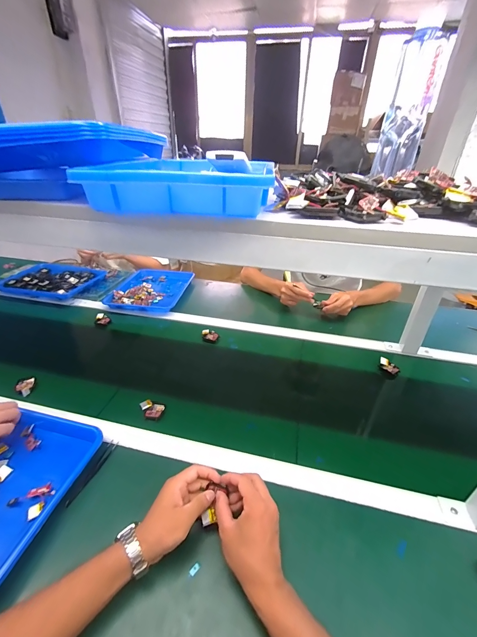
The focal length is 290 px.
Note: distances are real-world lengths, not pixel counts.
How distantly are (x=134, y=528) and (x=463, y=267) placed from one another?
1.631 feet

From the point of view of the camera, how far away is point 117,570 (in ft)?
1.101

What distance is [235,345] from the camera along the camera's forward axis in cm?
80.6

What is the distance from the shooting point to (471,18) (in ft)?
5.700

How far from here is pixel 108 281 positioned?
43.54 inches

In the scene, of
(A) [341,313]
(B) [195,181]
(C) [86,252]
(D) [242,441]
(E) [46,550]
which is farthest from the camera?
(C) [86,252]

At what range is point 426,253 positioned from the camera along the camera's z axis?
0.289 m

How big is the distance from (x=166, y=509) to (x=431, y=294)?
71.1cm

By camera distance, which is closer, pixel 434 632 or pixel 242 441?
pixel 434 632

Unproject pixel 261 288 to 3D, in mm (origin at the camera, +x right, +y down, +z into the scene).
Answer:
(84, -109, 1054)

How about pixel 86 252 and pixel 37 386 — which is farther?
pixel 86 252

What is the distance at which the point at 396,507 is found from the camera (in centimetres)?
44.4

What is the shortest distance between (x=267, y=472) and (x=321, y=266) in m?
0.373

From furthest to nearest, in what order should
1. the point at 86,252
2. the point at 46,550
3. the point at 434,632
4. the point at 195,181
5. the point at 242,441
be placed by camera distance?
the point at 86,252
the point at 242,441
the point at 46,550
the point at 434,632
the point at 195,181

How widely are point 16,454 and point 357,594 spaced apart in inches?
22.24

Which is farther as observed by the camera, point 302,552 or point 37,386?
point 37,386

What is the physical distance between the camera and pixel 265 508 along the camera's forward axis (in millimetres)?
360

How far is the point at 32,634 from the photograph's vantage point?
29.0 cm

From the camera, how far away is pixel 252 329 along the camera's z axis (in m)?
0.861

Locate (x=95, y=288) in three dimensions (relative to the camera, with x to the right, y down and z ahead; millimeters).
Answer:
(-525, -109, 1047)

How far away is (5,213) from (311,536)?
2.029 ft

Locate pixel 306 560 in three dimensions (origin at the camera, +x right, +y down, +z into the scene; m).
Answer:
(0.095, 0.335, 0.395)

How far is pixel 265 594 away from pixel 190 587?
11.4 centimetres
